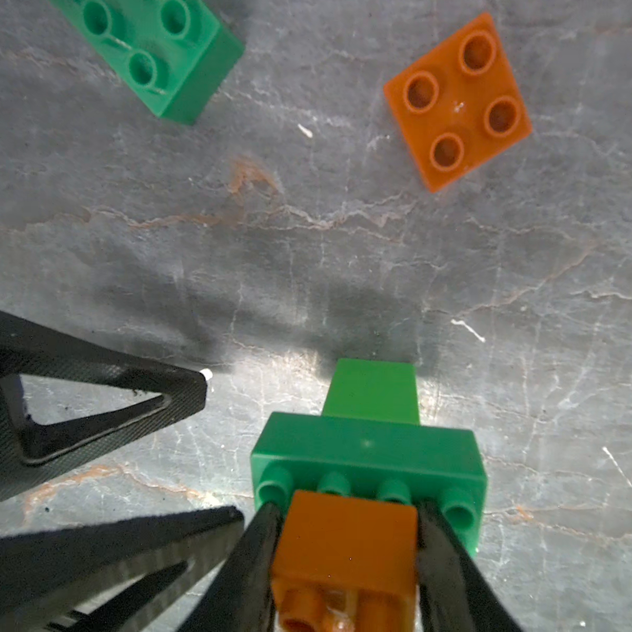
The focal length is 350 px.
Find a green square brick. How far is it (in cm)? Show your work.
Location: (389, 462)
Edge pixels: (255, 444), (485, 495)
Apparent size = √((485 - 255)² + (495 - 444)²) = 236 px
True size ≈ 6.4 cm
Depth = focal length × true size / apparent size = 350 × 6.4 / 236 = 9.5 cm
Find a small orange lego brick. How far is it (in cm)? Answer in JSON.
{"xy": [456, 101], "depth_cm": 9.9}
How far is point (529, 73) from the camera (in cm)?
11.1
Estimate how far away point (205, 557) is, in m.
0.095
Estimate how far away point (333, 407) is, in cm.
11.9
